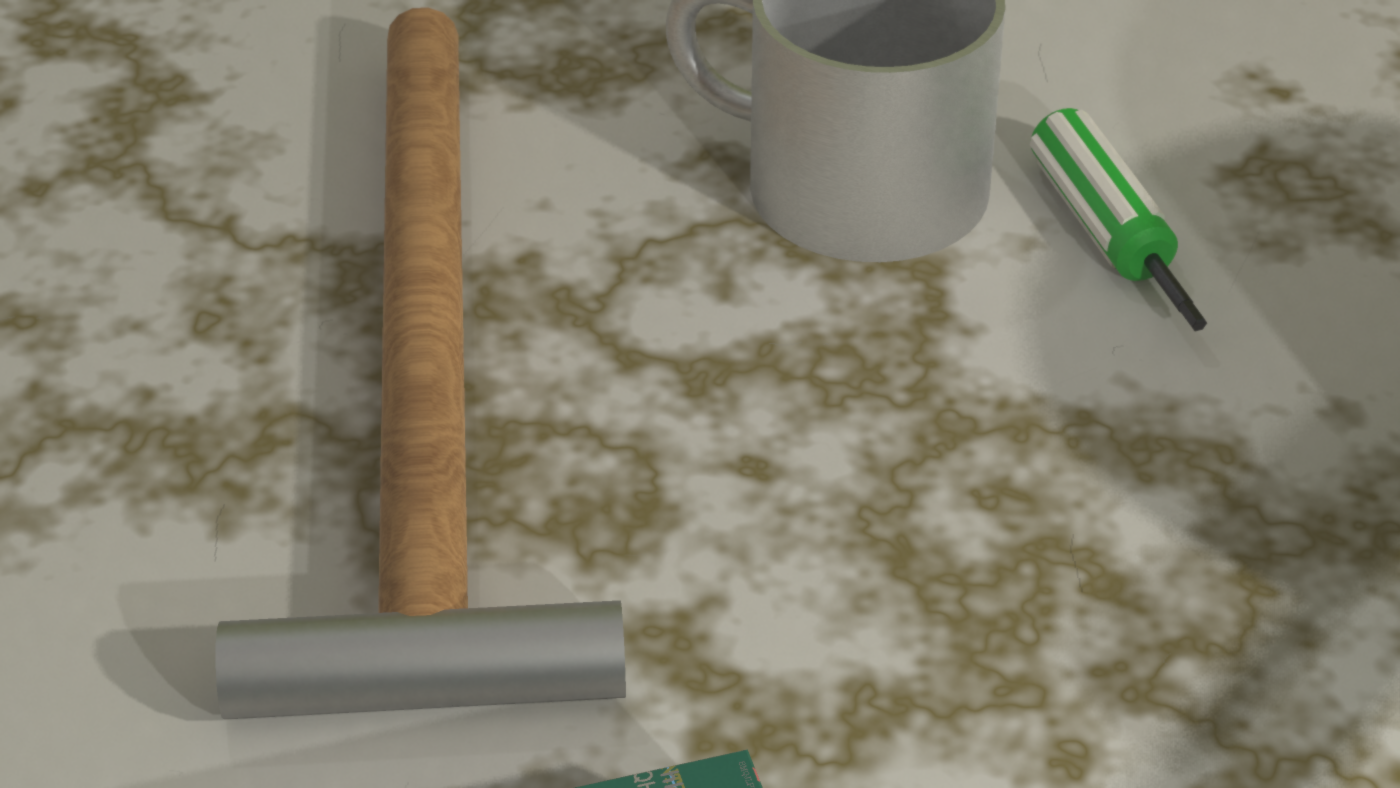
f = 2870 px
When point x=481, y=668 and the mug at x=862, y=125 are compared by distance to the camera, the closer is point x=481, y=668.
When the hammer at x=421, y=477 and point x=560, y=85 are compared by distance to the camera, the closer is the hammer at x=421, y=477.
When point x=330, y=470 and point x=1380, y=116 are compared by distance to the camera, the closer is point x=330, y=470.
When point x=494, y=636 and the screwdriver at x=1110, y=203 are compared by distance to the camera, the closer is point x=494, y=636.
The depth of point x=409, y=351 is 87 centimeters.
